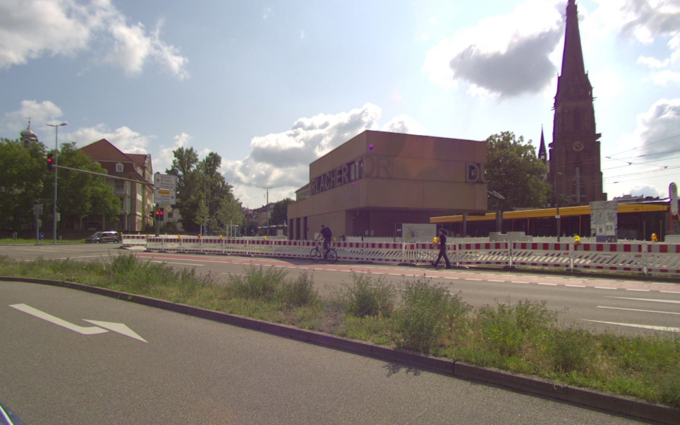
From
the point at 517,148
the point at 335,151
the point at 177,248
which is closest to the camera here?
the point at 335,151

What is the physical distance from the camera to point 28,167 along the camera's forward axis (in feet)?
241

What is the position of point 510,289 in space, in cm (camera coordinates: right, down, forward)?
(453, 199, 1083)

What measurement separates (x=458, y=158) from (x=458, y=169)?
704 mm

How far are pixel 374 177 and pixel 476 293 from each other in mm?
15642

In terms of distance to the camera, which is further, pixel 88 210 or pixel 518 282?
pixel 88 210

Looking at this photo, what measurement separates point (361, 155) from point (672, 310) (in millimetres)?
19021

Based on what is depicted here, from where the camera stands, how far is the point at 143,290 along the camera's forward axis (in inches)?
365

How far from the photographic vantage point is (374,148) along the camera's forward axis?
82.6 ft

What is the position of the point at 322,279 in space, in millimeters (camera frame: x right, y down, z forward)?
(-583, 2172, 13319)

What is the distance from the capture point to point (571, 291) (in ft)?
33.7

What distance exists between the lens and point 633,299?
29.4ft

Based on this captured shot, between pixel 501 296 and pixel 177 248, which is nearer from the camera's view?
pixel 501 296

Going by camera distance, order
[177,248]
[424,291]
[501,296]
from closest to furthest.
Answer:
1. [501,296]
2. [424,291]
3. [177,248]

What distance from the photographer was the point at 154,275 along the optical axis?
31.0ft

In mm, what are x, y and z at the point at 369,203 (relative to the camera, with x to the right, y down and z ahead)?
(1781, -510, 24839)

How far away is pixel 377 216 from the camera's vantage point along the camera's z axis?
94.6ft

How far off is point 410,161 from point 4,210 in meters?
82.3

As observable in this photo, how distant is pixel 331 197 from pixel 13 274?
21.1m

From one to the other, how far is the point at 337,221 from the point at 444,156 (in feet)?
28.3

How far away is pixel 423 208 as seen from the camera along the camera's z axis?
26169mm

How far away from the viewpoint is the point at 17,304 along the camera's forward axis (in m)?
8.17

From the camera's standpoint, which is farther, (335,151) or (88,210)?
(88,210)
